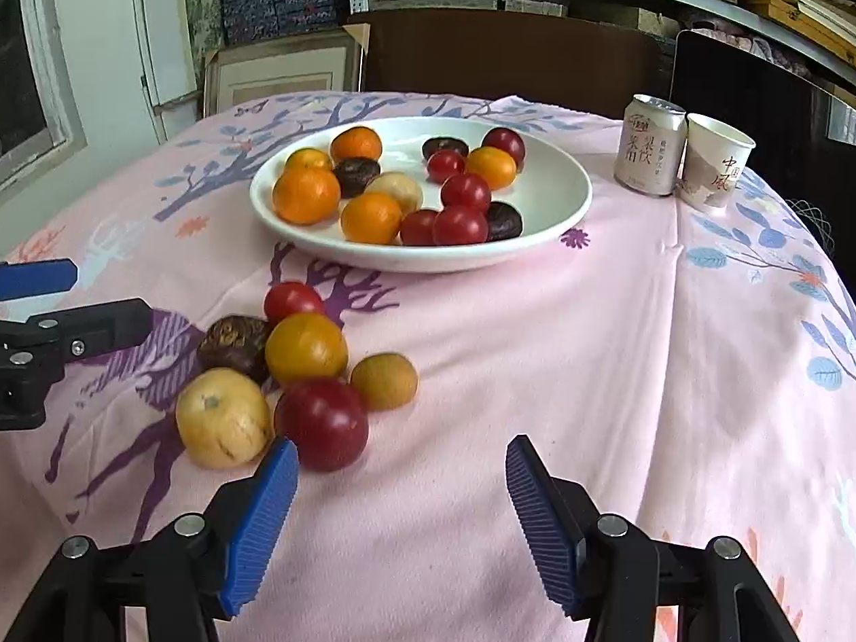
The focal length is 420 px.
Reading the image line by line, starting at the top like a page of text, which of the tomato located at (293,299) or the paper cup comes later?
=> the tomato
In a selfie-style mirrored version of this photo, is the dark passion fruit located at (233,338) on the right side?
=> yes
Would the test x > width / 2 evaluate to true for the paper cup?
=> yes
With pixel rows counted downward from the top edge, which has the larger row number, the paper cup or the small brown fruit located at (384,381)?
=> the small brown fruit
